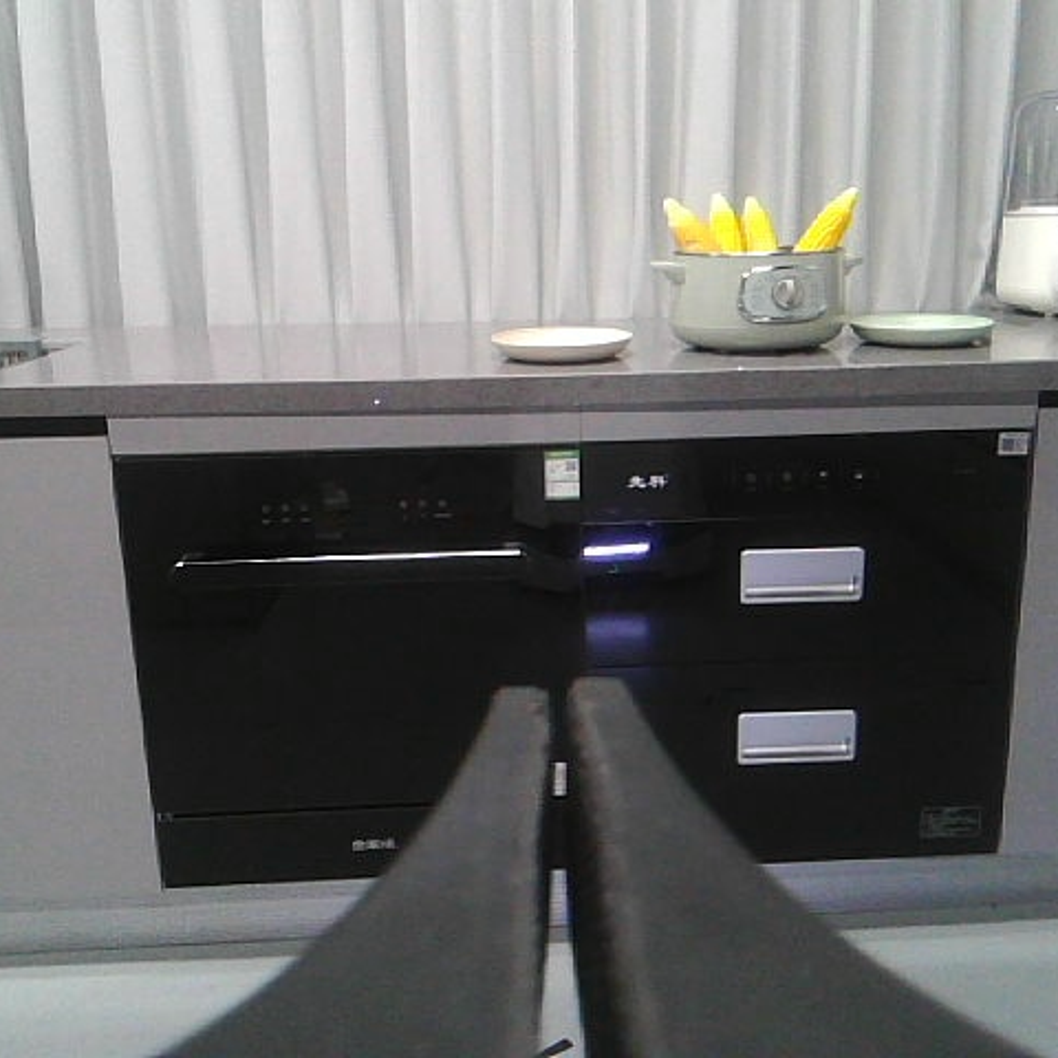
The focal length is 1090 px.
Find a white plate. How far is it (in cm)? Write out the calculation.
Position in the image: (895, 329)
Edges: (854, 329), (990, 329)
Span in pixels = 990 - 854 = 136 px
Physical span ~ 17.9 cm
Distance from the camera = focal length * physical span / span in pixels = 1090 * 17.9 / 136 = 143.5 cm
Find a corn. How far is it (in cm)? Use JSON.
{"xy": [827, 230], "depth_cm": 151.0}
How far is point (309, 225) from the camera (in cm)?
192.1
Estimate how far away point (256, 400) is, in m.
1.354
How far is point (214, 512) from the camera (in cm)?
138.7
